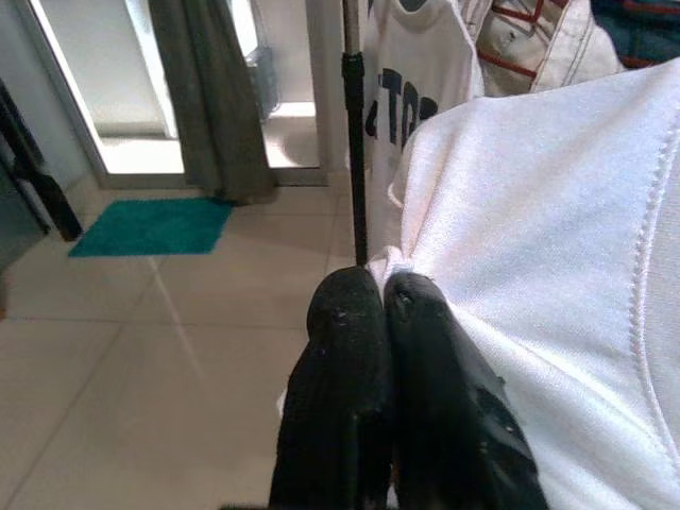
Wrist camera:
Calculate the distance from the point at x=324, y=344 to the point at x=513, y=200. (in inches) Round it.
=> 3 inches
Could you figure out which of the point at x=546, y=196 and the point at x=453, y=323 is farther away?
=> the point at x=546, y=196
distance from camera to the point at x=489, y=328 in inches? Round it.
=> 4 inches
